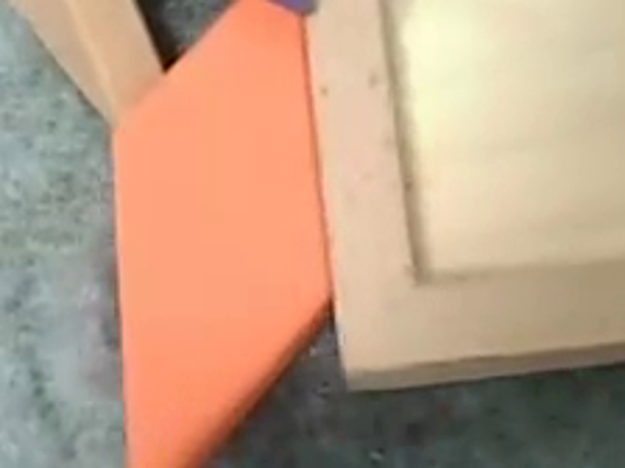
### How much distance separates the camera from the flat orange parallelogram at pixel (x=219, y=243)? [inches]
It's about 5.5 in away.

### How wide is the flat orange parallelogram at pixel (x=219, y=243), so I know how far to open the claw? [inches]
Around 0.9 in across.

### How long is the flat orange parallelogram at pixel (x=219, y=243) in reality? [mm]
I'd guess 47 mm.

